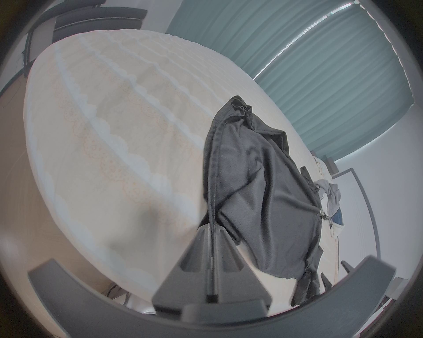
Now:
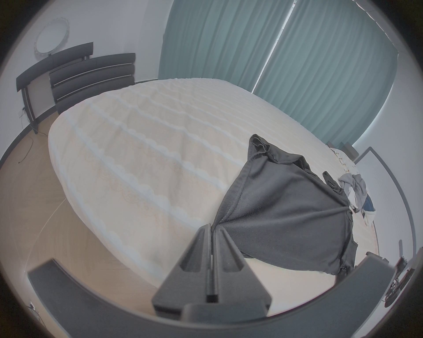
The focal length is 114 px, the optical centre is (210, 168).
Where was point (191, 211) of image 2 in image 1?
[117, 129]
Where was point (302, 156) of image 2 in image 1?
[284, 133]
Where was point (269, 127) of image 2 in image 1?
[257, 104]
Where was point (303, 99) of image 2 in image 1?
[301, 102]
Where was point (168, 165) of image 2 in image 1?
[119, 84]
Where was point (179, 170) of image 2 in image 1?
[128, 91]
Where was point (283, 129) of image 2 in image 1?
[272, 115]
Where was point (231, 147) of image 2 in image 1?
[203, 95]
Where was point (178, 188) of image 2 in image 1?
[117, 104]
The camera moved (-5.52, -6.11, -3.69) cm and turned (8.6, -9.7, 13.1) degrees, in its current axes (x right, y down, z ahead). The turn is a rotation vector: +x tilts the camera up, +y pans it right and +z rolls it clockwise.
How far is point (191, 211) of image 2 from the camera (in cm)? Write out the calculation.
In image 1: (117, 129)
Lens distortion: too large to triangulate
Depth by eye ~ 14.6 cm
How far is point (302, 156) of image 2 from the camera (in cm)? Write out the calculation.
In image 1: (284, 133)
Lens distortion: too large to triangulate
Depth by eye ~ 27.5 cm
